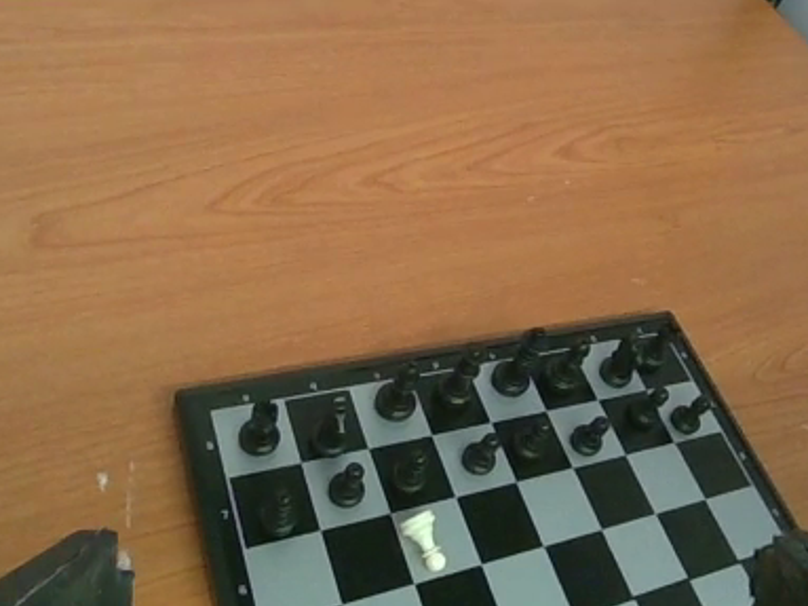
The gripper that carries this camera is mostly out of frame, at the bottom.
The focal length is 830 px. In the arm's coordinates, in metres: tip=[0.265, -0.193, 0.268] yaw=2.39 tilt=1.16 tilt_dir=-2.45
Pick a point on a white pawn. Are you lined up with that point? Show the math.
White pawn: pixel (418, 528)
Spot straight below the gripper: below the image
Offset right in the image ≈ 0.056 m
Offset up in the image ≈ 0.111 m
Image right, in the arm's axes = (cos(yaw), sin(yaw)) = (cos(2.39), sin(2.39)) = (-0.731, 0.683)
Image up, in the arm's axes = (-sin(yaw), cos(yaw)) = (-0.683, -0.731)
Move = offset right * image right + offset up * image up = 0.056 * (-0.731, 0.683) + 0.111 * (-0.683, -0.731) = (-0.117, -0.043) m
Goal = tip + move = (0.265, -0.193) + (-0.117, -0.043) = (0.148, -0.236) m
Distance to move = sqrt((-0.117)^2 + (-0.043)^2) = 0.125 m
Lined up (within 0.02 m)? 0.125 >= 0.02, so no
